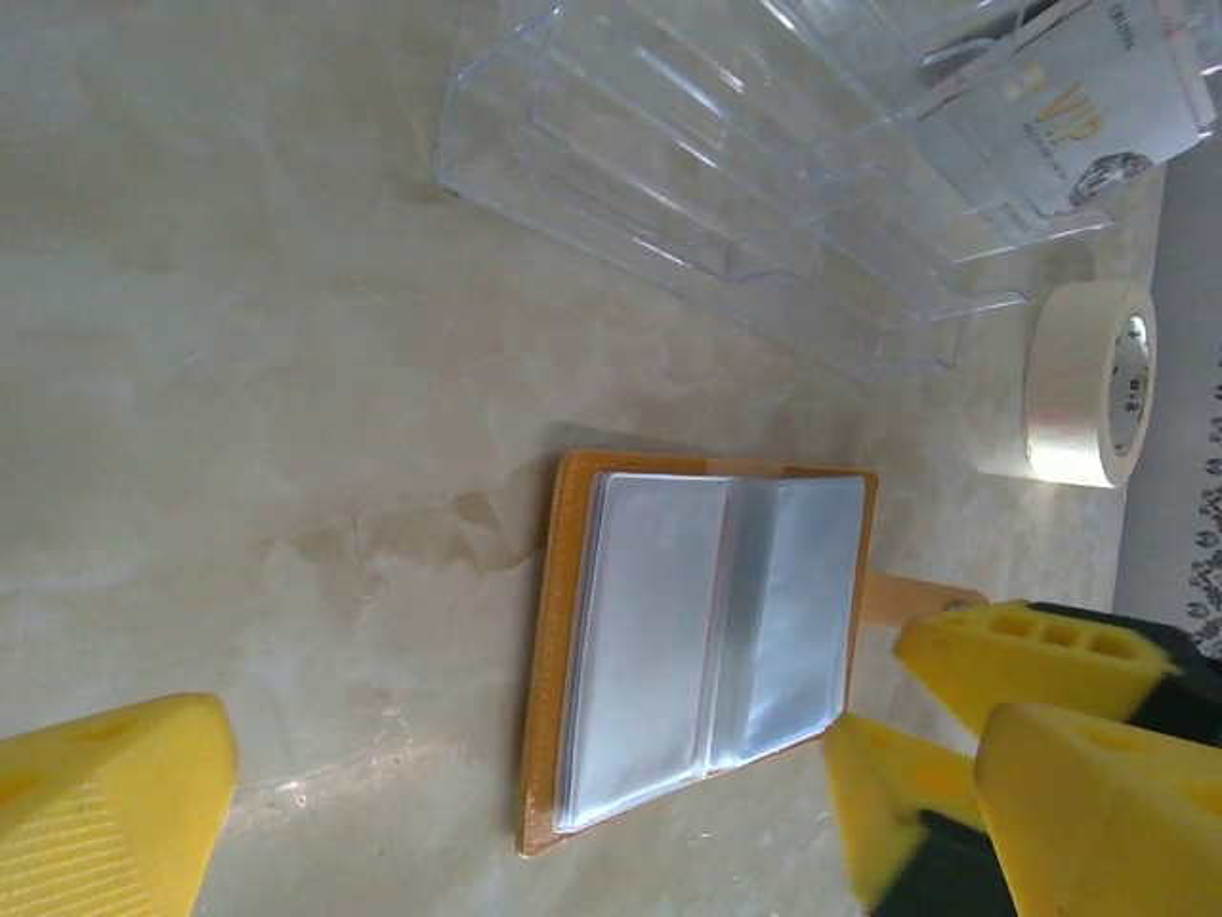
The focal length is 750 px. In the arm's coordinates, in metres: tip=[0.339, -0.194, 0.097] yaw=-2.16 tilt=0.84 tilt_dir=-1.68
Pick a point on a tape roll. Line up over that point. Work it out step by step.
Tape roll: at (1085, 383)
Where the gripper would land: (320, 601)
Gap right in the picture ≈ 0.391 m
Gap up in the picture ≈ 0.045 m
Picture right, in the arm's axes = (cos(yaw), sin(yaw)) = (cos(-2.16), sin(-2.16)) = (-0.556, -0.831)
Picture up, in the arm's axes = (-sin(yaw), cos(yaw)) = (0.831, -0.556)
Move = gap right × picture right + gap up × picture up = 0.391 × (-0.556, -0.831) + 0.045 × (0.831, -0.556) = (-0.180, -0.350) m
Goal = tip + move = (0.339, -0.194) + (-0.180, -0.350) = (0.159, -0.544) m
Length of the move = √((-0.180)² + (-0.350)²) = 0.394 m
Already lined up (within 0.02 m)? 0.394 ≥ 0.02, so no
